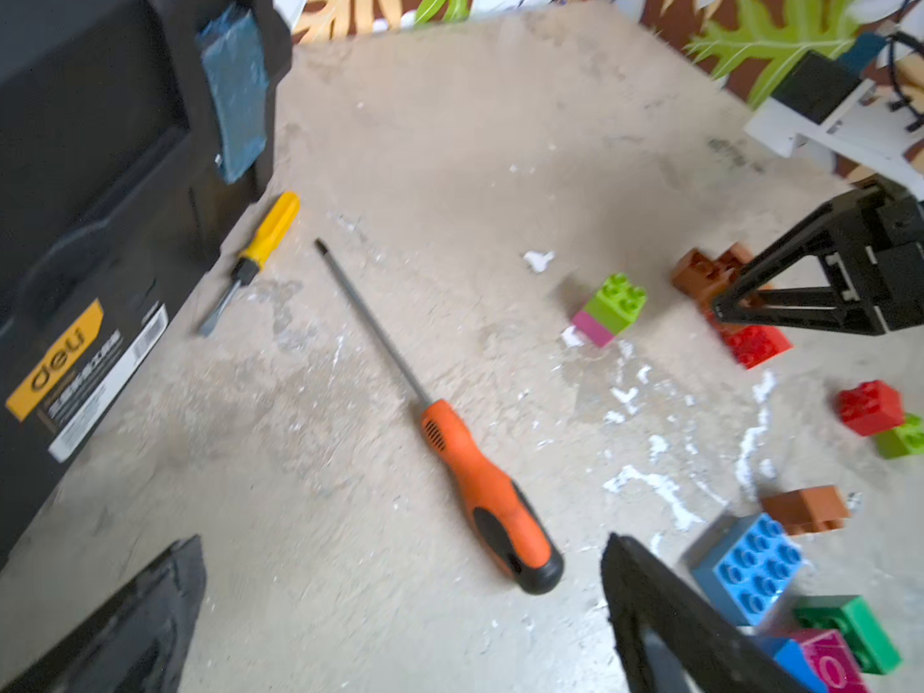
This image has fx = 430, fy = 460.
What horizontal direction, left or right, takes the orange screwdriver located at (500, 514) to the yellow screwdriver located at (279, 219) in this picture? left
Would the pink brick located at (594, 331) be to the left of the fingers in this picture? no
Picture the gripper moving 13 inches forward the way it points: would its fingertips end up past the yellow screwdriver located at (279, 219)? yes
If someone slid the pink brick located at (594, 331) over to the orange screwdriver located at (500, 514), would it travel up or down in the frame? down
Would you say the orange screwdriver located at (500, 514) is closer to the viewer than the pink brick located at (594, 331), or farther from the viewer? closer
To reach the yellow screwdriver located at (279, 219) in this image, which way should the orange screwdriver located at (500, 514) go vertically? up
